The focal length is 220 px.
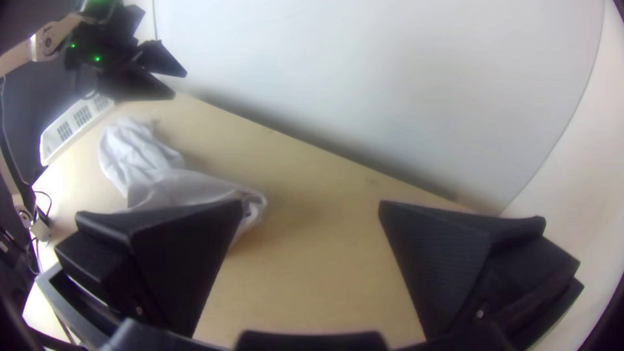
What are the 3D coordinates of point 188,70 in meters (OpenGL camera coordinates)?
(-0.614, 0.390, -0.936)

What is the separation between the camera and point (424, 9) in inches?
16.59

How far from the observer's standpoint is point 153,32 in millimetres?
919

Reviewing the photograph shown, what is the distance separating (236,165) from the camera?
490mm

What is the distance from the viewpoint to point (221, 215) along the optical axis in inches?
3.32

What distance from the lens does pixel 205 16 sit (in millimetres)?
710

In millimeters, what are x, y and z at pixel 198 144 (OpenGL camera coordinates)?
(-292, 11, -520)

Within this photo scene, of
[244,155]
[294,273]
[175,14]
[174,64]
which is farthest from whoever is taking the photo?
[175,14]

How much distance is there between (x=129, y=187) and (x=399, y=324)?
501mm

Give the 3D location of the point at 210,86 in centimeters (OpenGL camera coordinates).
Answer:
(-46.9, 28.8, -92.8)

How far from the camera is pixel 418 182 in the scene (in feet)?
2.423

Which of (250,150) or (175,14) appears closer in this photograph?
(250,150)

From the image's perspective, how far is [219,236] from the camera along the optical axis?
8.1 centimetres

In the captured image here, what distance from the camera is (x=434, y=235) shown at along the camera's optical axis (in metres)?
0.063

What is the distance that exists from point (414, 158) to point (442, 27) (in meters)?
0.425

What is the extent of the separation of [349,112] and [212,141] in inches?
16.66

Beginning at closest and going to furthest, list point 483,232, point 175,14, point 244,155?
1. point 483,232
2. point 244,155
3. point 175,14

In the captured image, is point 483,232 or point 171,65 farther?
point 171,65

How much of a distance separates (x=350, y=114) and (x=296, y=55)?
26.0 cm

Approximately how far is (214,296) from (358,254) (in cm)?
26.3

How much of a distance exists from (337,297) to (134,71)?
1.430 feet

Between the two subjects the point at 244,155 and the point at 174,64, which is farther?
the point at 244,155

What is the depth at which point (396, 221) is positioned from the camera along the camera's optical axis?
89 mm
